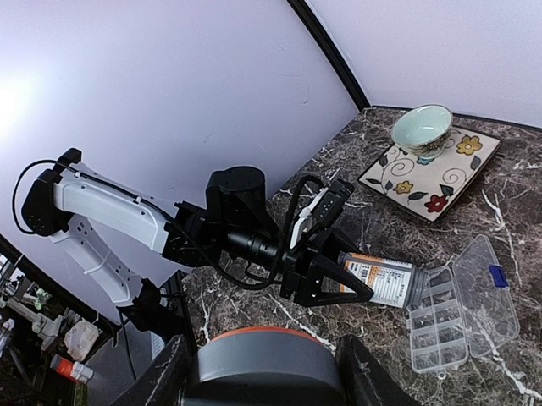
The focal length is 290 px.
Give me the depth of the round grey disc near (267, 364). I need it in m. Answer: Maybe 0.072 meters.
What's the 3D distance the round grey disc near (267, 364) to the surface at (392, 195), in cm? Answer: Around 44.9 centimeters.
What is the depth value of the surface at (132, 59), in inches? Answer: Around 22.4 inches.
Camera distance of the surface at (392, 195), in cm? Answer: It's about 46.0 centimeters away.
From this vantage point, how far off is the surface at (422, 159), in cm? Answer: It's about 47.3 centimeters away.
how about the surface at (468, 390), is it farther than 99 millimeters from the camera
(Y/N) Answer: Y.
